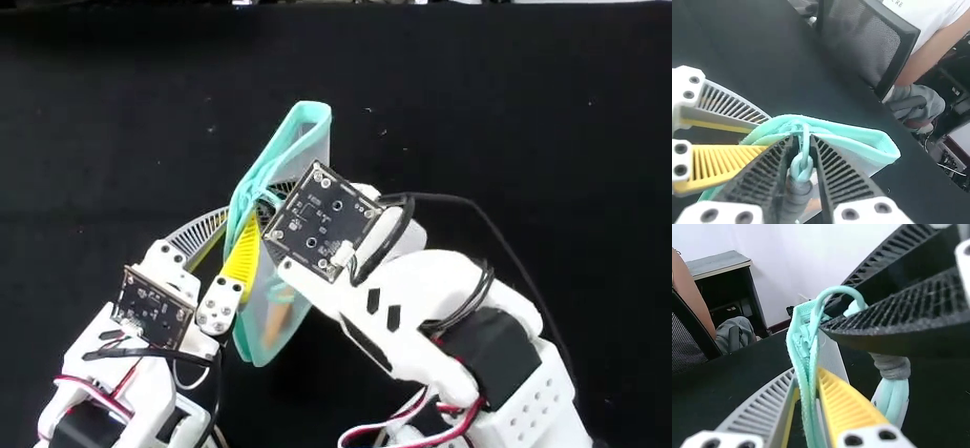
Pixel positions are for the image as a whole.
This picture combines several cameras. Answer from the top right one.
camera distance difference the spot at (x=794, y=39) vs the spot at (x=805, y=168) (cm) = 39.9
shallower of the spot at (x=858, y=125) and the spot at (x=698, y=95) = spot at (x=698, y=95)
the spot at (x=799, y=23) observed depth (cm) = 55.8
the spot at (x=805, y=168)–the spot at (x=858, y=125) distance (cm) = 32.9
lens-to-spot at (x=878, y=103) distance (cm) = 49.3
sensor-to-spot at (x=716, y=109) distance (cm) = 14.9
